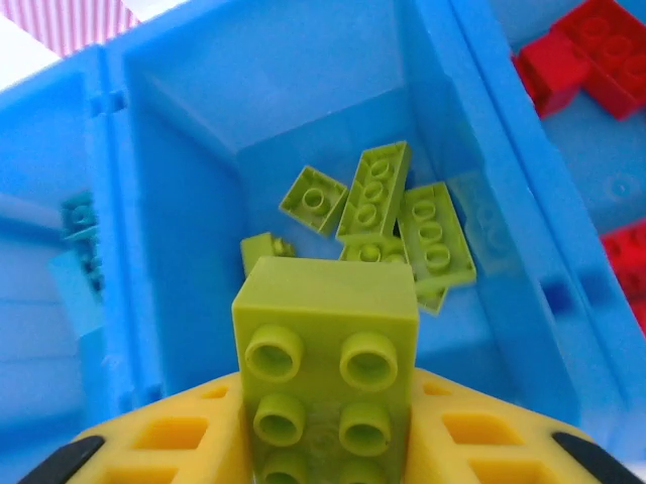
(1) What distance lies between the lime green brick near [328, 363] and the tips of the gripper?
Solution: approx. 1.1 inches
